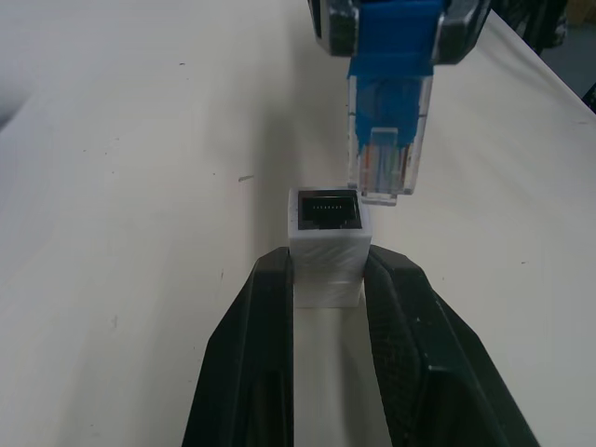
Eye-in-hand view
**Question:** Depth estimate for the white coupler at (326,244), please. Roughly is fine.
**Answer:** 3in

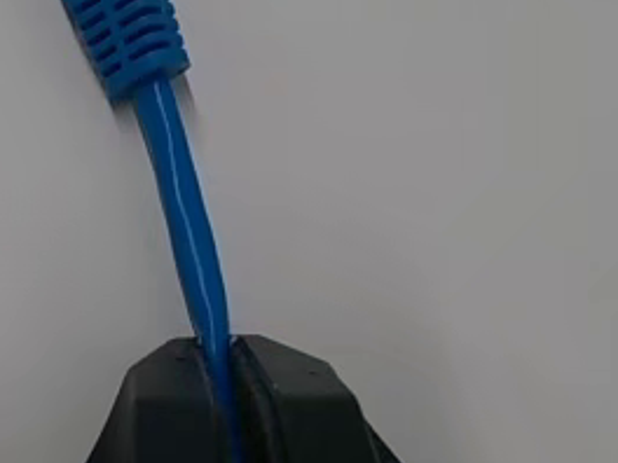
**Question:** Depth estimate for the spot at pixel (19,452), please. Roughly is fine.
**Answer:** 4in

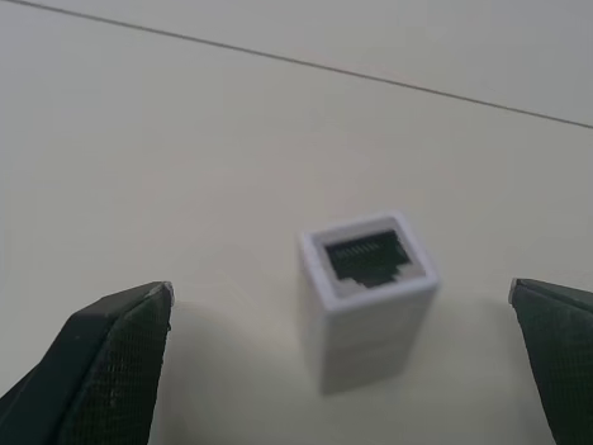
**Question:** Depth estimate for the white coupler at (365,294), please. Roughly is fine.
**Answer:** 3in

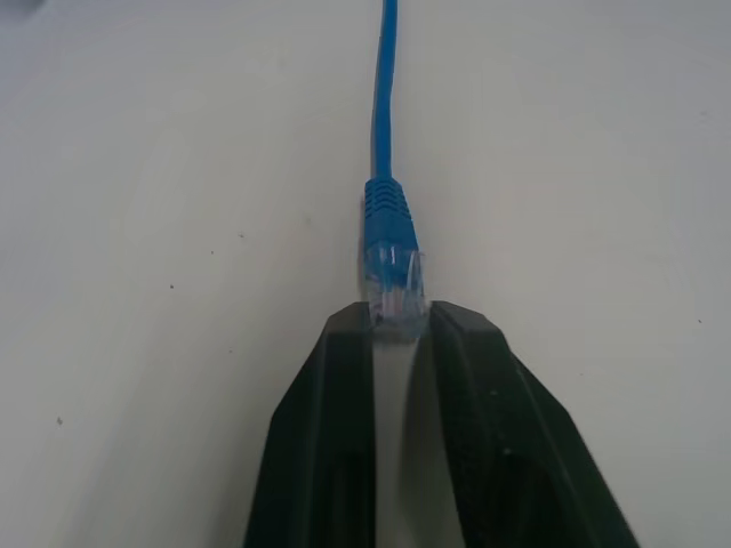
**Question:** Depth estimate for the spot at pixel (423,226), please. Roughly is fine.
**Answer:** 4in

